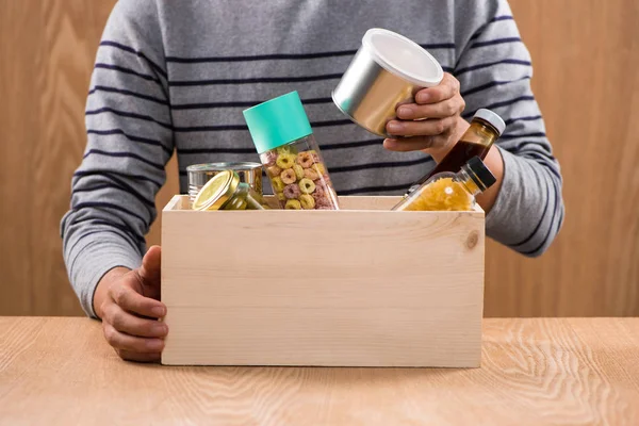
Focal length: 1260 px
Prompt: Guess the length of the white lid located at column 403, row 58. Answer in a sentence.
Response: I make the white lid located at column 403, row 58 about 0.09 m.

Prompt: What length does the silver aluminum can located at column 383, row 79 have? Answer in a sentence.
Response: It's 0.10 m long.

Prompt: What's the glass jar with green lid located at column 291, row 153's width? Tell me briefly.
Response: About 0.06 m across.

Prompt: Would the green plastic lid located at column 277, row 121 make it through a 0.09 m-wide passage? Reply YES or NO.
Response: YES

